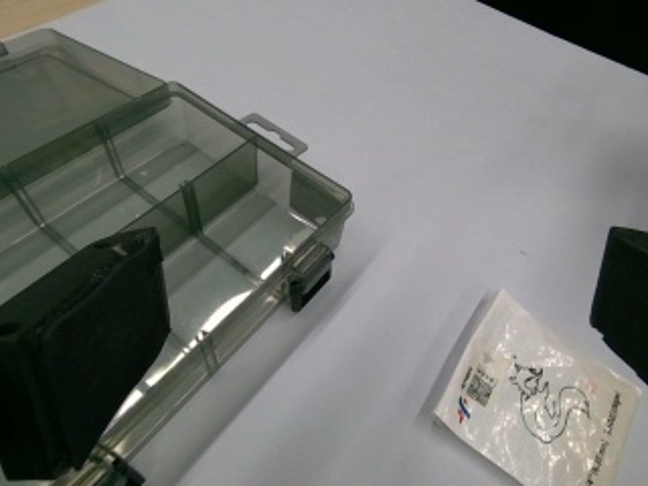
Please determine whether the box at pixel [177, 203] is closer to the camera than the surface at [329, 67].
Yes.
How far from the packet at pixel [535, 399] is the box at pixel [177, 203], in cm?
Approximately 19.3 centimetres.
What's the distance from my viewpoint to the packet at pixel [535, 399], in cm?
Approximately 20.0 centimetres.
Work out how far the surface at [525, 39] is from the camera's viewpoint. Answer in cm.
Approximately 41.3 centimetres.
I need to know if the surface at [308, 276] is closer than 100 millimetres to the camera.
No.
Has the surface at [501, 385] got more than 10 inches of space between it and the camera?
No.
